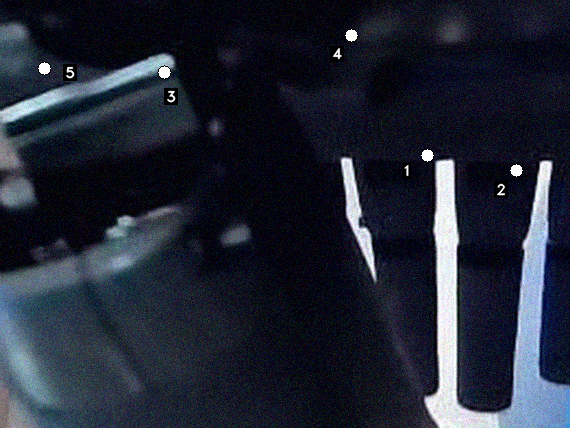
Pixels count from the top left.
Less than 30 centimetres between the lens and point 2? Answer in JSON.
{"value": true}

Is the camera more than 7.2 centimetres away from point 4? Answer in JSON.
{"value": false}

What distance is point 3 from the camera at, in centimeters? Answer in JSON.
{"value_cm": 5.3}

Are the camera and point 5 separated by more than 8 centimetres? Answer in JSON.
{"value": false}

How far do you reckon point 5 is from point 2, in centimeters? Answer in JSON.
{"value_cm": 7.7}

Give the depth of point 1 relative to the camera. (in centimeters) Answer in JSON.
{"value_cm": 7.6}

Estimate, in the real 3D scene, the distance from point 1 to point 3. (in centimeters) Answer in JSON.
{"value_cm": 3.4}

